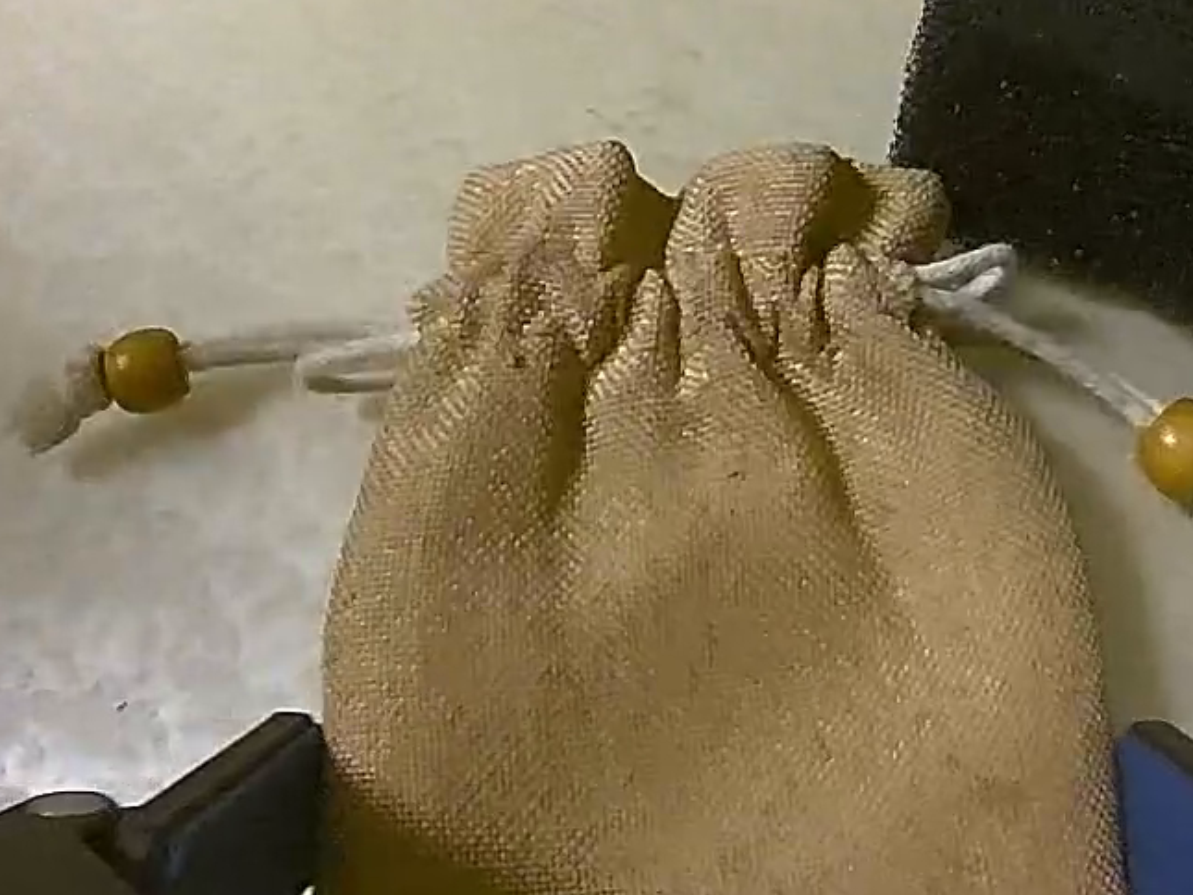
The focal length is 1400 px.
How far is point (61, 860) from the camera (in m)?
0.08
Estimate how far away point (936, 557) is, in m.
0.15
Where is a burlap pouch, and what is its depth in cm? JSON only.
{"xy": [720, 609], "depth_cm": 14.3}
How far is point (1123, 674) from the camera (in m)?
0.17
